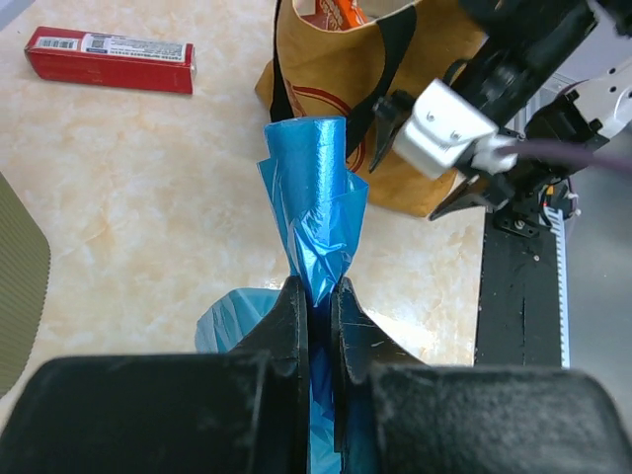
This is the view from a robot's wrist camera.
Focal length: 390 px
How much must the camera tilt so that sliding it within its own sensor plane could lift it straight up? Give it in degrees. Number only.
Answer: 61
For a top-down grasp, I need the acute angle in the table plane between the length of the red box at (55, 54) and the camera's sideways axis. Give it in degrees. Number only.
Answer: 3
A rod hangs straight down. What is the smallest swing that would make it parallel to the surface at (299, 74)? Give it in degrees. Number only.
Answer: 3
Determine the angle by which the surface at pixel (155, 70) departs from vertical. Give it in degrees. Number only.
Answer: 10
